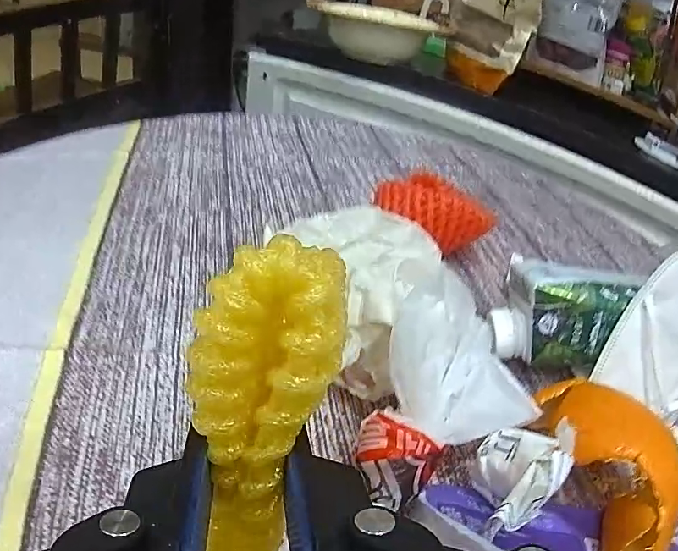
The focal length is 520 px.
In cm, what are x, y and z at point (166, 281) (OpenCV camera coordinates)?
(-10.0, 0.3, 29.2)

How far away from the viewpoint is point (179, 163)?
424 millimetres

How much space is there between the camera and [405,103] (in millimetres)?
711

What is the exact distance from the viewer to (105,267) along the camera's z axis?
0.963 ft

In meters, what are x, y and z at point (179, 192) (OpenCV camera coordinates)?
(-0.121, -0.064, 0.382)

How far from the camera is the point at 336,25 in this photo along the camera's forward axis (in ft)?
2.329

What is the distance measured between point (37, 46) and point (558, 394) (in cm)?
130.0

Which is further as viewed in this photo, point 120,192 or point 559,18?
point 559,18

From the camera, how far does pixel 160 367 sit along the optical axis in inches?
9.39

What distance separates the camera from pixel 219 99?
4.405ft

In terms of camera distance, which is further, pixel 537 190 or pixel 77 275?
pixel 537 190

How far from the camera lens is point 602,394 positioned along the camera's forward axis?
0.669 feet

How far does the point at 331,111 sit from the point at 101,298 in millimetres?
587

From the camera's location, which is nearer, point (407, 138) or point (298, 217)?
point (298, 217)

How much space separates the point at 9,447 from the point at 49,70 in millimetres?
1224

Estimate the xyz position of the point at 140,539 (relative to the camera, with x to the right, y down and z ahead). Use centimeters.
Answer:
(-3.0, 4.2, 7.0)

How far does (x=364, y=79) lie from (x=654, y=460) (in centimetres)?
67.9

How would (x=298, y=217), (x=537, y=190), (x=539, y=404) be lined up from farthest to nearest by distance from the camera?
1. (x=537, y=190)
2. (x=298, y=217)
3. (x=539, y=404)

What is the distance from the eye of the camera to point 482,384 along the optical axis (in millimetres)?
220

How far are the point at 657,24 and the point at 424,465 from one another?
2.981ft

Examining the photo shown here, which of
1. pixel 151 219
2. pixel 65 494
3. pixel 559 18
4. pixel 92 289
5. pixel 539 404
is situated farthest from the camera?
pixel 559 18

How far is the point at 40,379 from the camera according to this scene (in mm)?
215

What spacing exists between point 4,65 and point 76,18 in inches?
9.08
